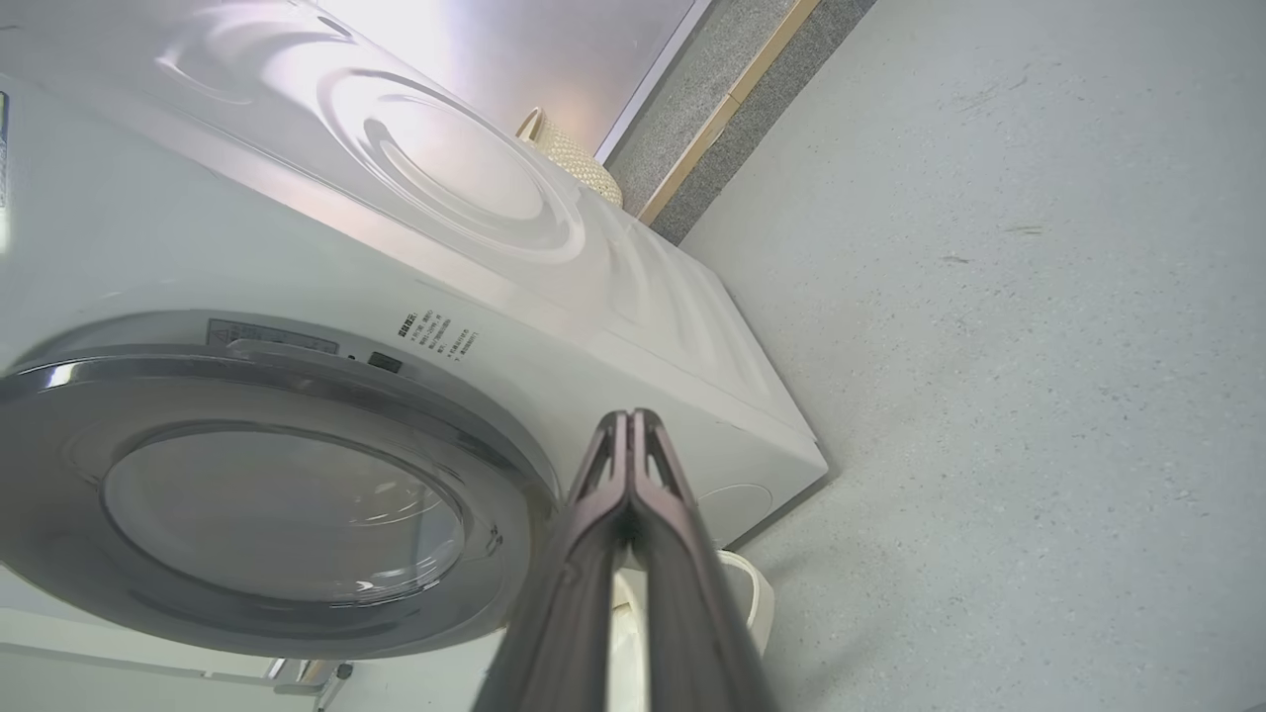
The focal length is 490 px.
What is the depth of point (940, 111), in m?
0.57
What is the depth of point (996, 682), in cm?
33.8
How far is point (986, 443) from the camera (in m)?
0.41
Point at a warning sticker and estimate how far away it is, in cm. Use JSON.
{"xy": [428, 329], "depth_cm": 30.3}
